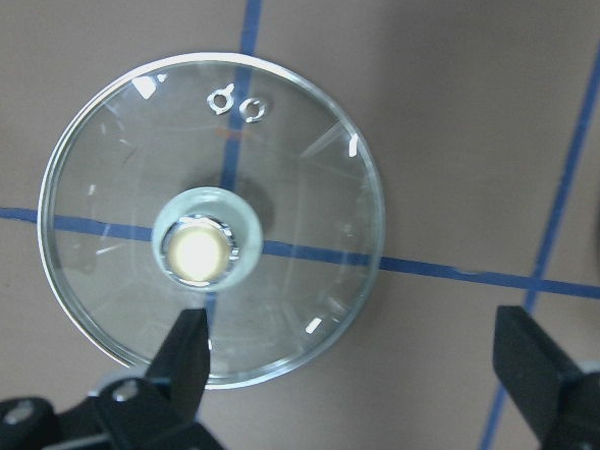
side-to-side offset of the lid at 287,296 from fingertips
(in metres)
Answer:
That's 0.036m left.
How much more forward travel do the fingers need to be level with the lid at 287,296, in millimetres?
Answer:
About 172mm, forward only.
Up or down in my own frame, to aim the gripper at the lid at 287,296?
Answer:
Move down.
